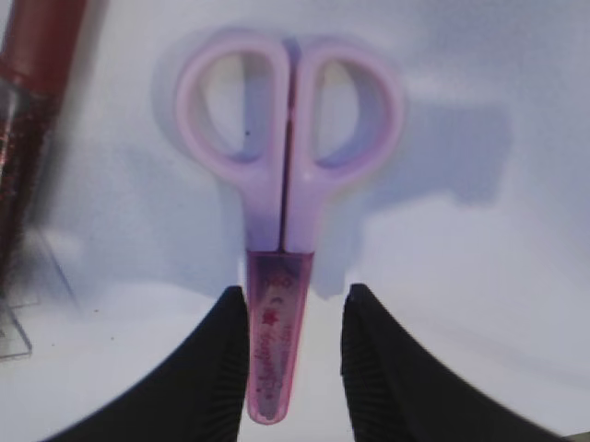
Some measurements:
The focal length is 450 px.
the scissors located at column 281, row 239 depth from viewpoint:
0.121 metres
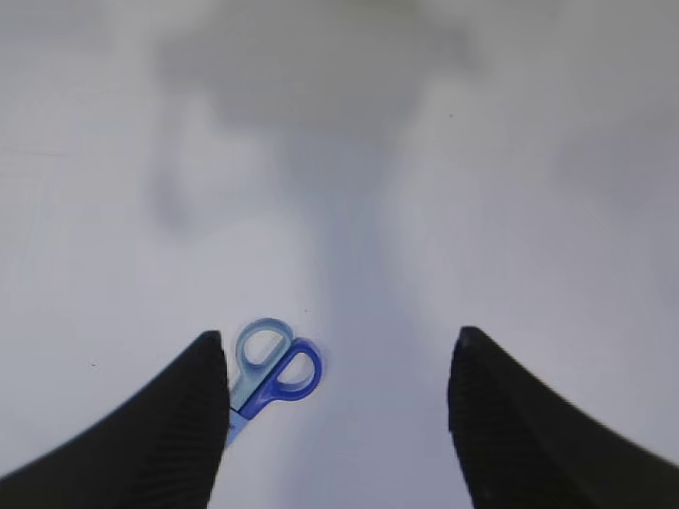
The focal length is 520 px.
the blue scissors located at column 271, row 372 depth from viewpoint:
0.301 metres
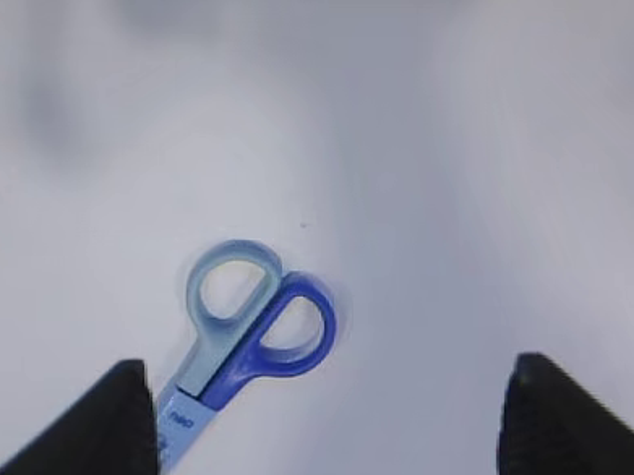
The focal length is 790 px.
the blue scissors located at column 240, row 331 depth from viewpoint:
0.269 metres
